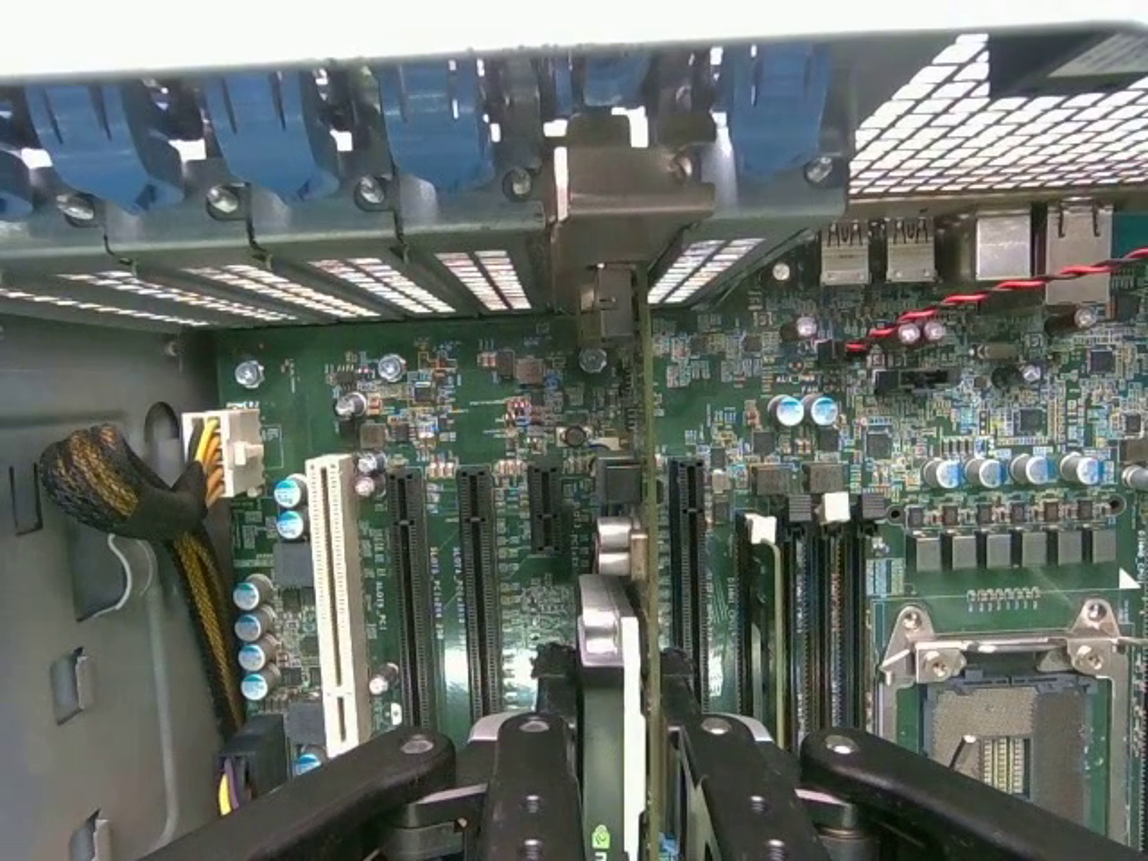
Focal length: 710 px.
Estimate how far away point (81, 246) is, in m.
0.10
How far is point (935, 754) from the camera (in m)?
0.21
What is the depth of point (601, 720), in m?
0.13
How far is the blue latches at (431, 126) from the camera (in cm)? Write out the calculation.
Actual size ≈ 1.1 cm
Opposite edges: (390, 133), (482, 118)
Apparent size = √((482 − 390)² + (133 − 118)²) = 93 px
Distance from the camera = focal length × actual size ÷ apparent size = 710 × 1.1 ÷ 93 = 8.4 cm
